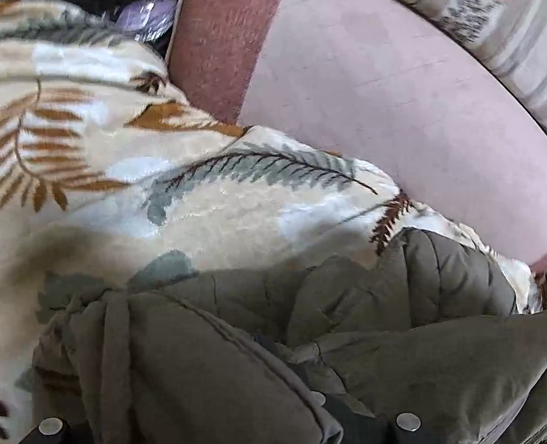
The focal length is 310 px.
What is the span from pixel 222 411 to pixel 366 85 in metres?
0.33

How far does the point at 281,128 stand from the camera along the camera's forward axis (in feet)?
1.16

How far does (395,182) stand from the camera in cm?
40.1

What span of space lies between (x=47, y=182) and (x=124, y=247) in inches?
3.59

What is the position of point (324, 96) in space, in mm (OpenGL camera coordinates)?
(58, 137, -319)

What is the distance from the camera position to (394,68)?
0.970ft

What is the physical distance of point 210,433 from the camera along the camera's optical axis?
56mm

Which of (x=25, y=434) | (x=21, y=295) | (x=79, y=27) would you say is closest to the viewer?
(x=25, y=434)

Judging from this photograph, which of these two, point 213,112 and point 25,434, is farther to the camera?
point 213,112

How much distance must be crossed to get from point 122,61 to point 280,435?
0.35 metres

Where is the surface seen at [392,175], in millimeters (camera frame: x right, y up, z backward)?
(159, 64, -394)

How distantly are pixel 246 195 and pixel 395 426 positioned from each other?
9.17 inches

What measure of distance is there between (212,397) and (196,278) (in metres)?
0.16

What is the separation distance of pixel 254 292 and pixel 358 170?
0.747 ft

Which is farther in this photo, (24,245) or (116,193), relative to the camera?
(116,193)

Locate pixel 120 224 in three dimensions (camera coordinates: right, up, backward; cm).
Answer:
(-11.3, 0.0, -21.4)

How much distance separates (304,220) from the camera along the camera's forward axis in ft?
0.98

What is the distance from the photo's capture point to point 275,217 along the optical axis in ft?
0.93

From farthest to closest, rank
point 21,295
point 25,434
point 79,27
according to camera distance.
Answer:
point 79,27, point 21,295, point 25,434

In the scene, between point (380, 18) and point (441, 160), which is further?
point (441, 160)

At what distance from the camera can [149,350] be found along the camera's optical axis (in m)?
0.07

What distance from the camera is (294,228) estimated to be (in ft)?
0.95

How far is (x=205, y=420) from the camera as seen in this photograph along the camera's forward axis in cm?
5.9
